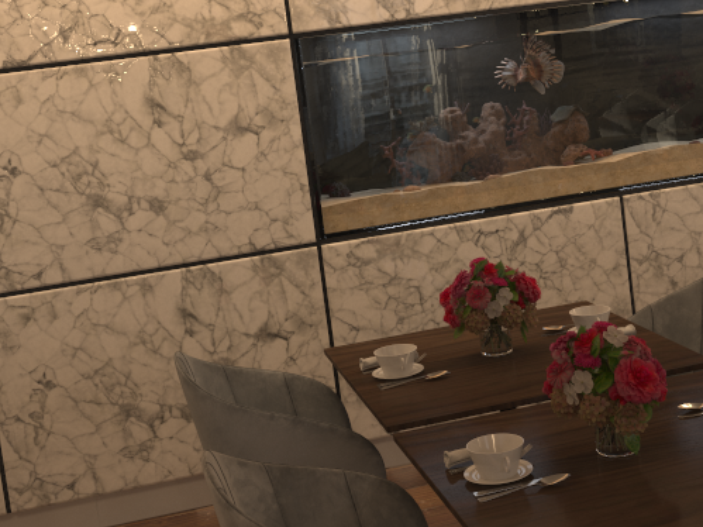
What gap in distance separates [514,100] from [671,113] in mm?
675

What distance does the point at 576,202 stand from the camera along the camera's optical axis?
4.96m

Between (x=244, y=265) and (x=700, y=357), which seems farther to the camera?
(x=244, y=265)

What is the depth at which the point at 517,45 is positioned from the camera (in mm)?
4816

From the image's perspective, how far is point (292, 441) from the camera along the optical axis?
3344 mm

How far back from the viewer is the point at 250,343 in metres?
4.76

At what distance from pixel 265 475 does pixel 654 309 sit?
171cm

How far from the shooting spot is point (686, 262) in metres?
5.07

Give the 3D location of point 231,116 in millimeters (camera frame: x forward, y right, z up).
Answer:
(4623, -443, 546)

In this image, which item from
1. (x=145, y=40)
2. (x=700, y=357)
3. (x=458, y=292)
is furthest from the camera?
(x=145, y=40)

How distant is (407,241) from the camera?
4.83m

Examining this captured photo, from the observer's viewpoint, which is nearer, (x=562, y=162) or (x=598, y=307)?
(x=598, y=307)

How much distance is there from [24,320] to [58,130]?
693 mm

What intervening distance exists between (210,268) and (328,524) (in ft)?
6.40

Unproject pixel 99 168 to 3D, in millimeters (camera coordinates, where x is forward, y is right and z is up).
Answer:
(4557, -910, 347)

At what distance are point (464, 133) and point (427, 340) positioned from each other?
3.88 feet

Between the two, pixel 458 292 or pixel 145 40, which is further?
pixel 145 40

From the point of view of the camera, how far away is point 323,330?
15.8ft

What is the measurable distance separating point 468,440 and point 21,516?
2.36 m

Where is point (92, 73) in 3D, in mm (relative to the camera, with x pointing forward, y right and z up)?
(4502, -931, 683)

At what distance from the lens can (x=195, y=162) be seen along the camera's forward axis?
15.2 feet

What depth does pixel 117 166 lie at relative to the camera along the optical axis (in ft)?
15.0

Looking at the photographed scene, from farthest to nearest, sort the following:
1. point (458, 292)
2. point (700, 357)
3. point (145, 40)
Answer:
point (145, 40), point (458, 292), point (700, 357)
